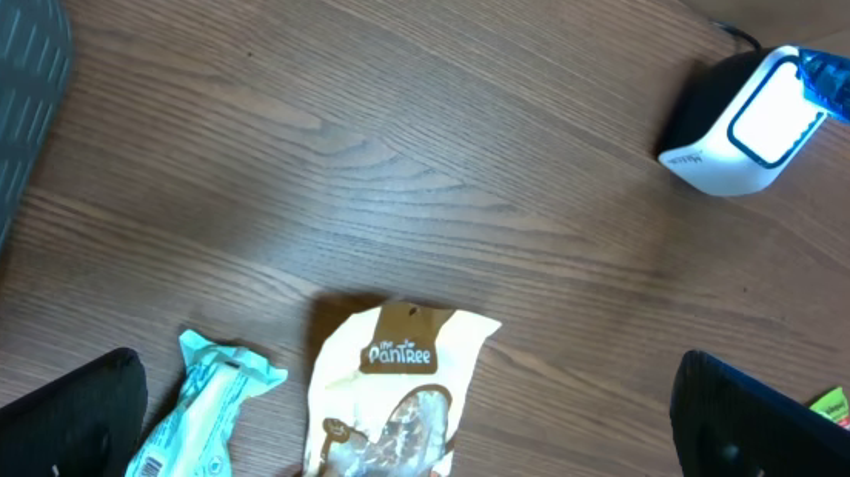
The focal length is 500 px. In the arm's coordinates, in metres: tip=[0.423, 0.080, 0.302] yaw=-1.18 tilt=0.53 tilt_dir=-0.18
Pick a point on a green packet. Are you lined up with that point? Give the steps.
Green packet: pixel (233, 376)
Going straight down, the gripper lands at: (278, 236)
Offset right in the picture ≈ -0.034 m
Offset up in the picture ≈ -0.092 m
Picture right, in the arm's axes = (cos(yaw), sin(yaw)) = (cos(-1.18), sin(-1.18)) = (0.381, -0.925)
Picture up, in the arm's axes = (-sin(yaw), cos(yaw)) = (0.925, 0.381)
Move = offset right * picture right + offset up * picture up = -0.034 * (0.381, -0.925) + (-0.092) * (0.925, 0.381) = (-0.098, -0.004) m
Goal = tip + move = (0.423, 0.080) + (-0.098, -0.004) = (0.325, 0.076) m
Distance to move = sqrt((-0.098)^2 + (-0.004)^2) = 0.098 m
Lined up (within 0.02 m)? 0.098 >= 0.02, so no
